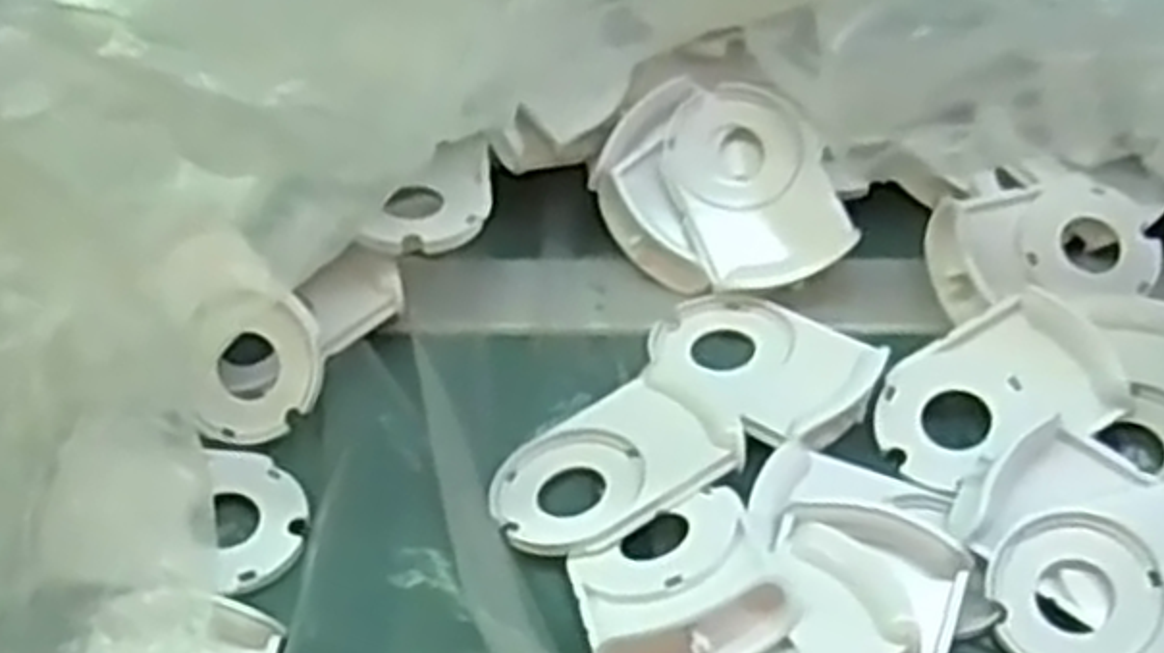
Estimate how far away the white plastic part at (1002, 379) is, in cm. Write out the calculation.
Opposite edges: (881, 450), (1106, 338)
Actual size: about 8.5 cm
Size in the image = sqrt((1106 - 881)^2 + (450 - 338)^2) = 251 px
Focal length: about 1350 px
Depth = focal length * actual size / size in the image = 1350 * 8.5 / 251 = 45.7 cm
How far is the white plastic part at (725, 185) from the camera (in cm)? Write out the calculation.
Opposite edges: (590, 185), (833, 185)
Actual size: about 9.2 cm
Size in the image = 833 - 590 = 243 px
Depth = focal length * actual size / size in the image = 1350 * 9.2 / 243 = 51.1 cm
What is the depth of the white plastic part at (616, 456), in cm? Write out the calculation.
Opposite edges: (505, 538), (713, 410)
Actual size: about 8.1 cm
Size in the image = sqrt((713 - 505)^2 + (538 - 410)^2) = 244 px
Depth = focal length * actual size / size in the image = 1350 * 8.1 / 244 = 44.8 cm
